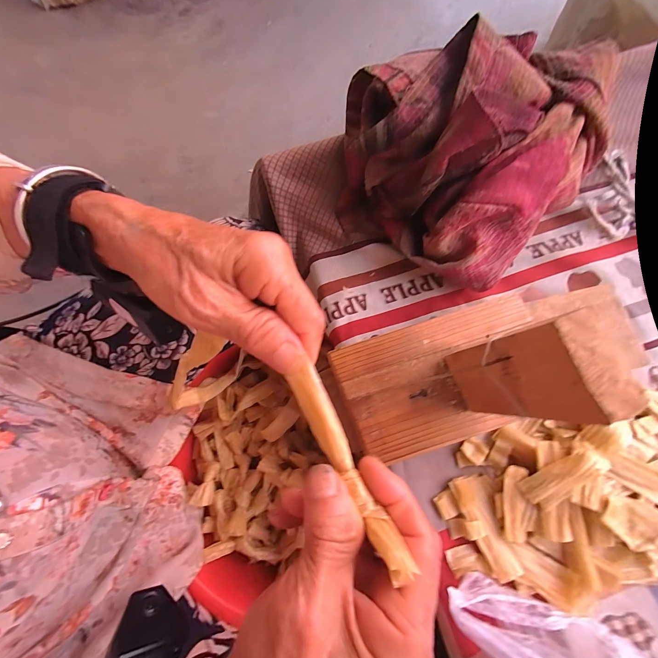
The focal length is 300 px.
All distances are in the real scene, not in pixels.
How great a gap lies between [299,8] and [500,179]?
3.490 ft

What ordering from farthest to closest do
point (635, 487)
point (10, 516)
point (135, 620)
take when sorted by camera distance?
point (635, 487) > point (10, 516) > point (135, 620)

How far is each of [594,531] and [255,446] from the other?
0.33 m

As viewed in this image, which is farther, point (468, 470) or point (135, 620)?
point (468, 470)

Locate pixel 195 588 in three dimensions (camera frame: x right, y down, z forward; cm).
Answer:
(-13.2, 25.8, 29.6)

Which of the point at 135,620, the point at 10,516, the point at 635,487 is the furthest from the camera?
the point at 635,487

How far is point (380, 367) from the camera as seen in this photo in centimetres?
22.0

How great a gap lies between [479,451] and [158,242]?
261 millimetres

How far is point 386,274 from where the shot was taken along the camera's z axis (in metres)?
0.28

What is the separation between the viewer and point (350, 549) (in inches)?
4.89

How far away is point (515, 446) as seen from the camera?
0.779 ft

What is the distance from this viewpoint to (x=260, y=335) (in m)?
0.14

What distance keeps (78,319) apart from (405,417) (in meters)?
0.29

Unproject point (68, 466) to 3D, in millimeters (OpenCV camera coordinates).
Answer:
(-200, 106, 229)

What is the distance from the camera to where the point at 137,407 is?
11.42 inches

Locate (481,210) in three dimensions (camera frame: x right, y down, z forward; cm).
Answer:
(11.0, -8.5, 21.8)

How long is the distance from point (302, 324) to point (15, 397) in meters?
0.27

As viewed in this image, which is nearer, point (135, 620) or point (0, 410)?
point (135, 620)

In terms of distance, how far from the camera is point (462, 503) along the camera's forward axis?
0.753ft

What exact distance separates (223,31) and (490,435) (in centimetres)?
116.5

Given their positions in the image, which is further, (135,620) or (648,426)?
(648,426)

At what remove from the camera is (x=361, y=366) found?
22.0cm

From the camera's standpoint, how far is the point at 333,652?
0.11m
